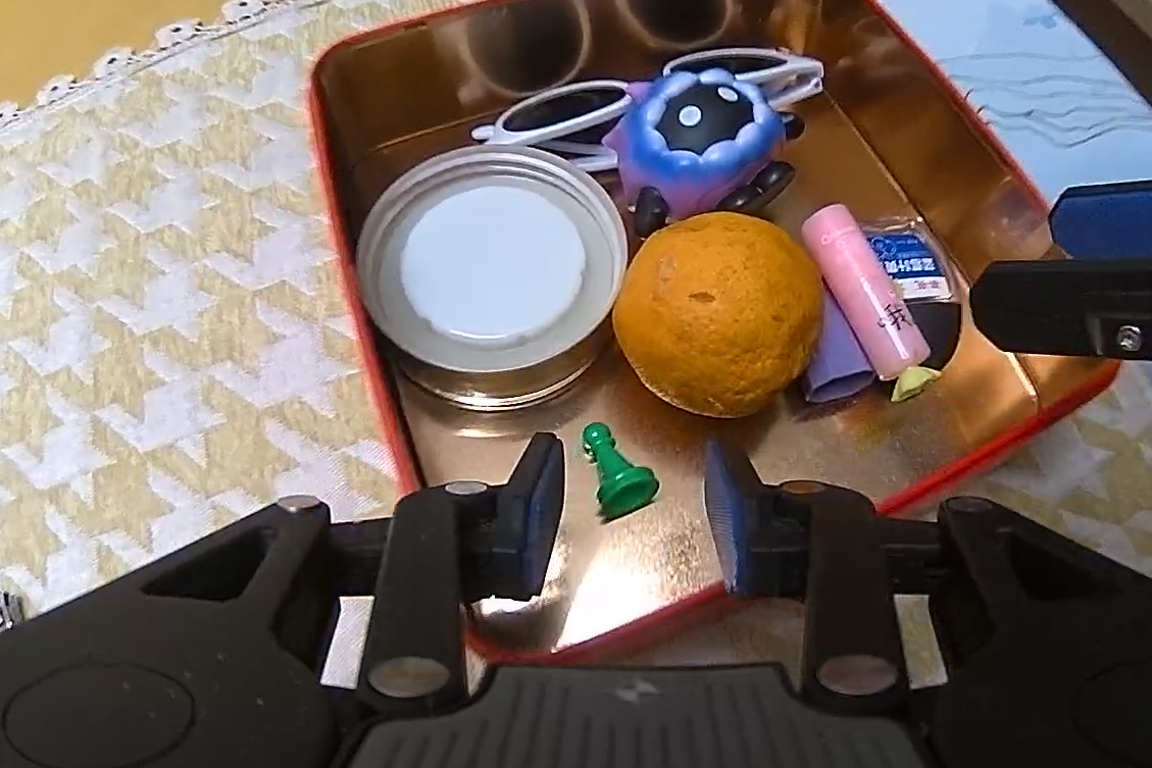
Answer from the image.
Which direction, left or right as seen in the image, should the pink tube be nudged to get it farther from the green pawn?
right
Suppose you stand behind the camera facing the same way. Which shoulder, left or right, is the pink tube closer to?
right
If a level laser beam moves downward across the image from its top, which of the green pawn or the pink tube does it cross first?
the pink tube
